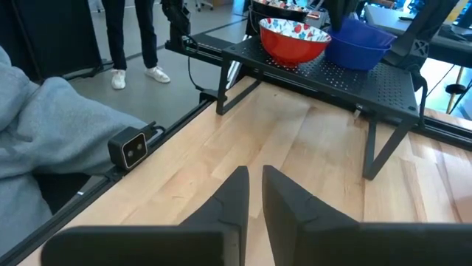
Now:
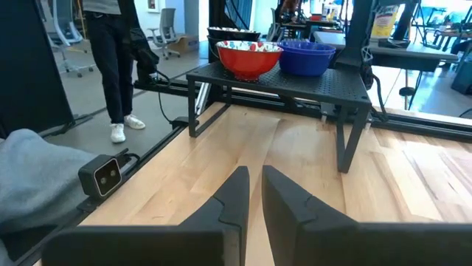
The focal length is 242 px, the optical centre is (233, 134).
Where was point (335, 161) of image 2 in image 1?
[361, 164]
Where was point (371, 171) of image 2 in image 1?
[397, 181]
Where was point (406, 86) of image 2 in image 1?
[457, 83]
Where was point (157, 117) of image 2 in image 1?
[182, 72]
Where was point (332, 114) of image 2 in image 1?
[367, 110]
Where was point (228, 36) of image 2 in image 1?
[272, 12]
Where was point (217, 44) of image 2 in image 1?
[260, 23]
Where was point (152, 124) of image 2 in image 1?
[176, 79]
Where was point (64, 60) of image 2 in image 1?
[96, 0]
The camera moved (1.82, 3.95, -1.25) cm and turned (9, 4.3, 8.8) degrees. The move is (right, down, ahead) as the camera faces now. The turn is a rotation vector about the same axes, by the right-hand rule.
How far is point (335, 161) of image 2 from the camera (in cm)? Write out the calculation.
Match in image 1: (361, 164)
Lens distortion: small
Without the rotation = (361, 164) rotated by (-9, -4.3, -8.8) degrees = (347, 183)
Parallax in y = 183 - 161 = 22 px
Pixels from centre = 183 - 134 = 49 px
Depth = (focal length * move down - pixels from centre * move ahead) / parallax = (242 * 3.95 - 49 * (-1.25)) / 22 = (955.9 - (-61.25)) / 22 = 1017.15 / 22 = 46.2 cm
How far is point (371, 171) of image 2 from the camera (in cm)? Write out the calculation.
Match in image 1: (397, 181)
Lens distortion: small
Without the rotation = (397, 181) rotated by (-9, -4.3, -8.8) degrees = (385, 194)
Parallax in y = 194 - 171 = 23 px
Pixels from centre = 194 - 134 = 60 px
Depth = (focal length * move down - pixels from centre * move ahead) / parallax = (242 * 3.95 - 60 * (-1.25)) / 23 = (955.9 - (-75)) / 23 = 1030.9 / 23 = 44.8 cm
